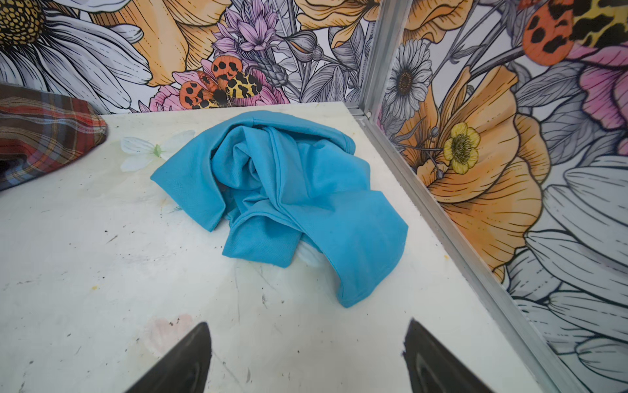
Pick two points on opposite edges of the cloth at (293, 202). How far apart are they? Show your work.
True span ~ 19.1 cm
Edges: (235, 258), (355, 144)
Apparent span = sqrt((355 - 235)**2 + (258 - 144)**2) = 166 px
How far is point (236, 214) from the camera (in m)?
0.24
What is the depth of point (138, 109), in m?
0.41
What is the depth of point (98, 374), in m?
0.16
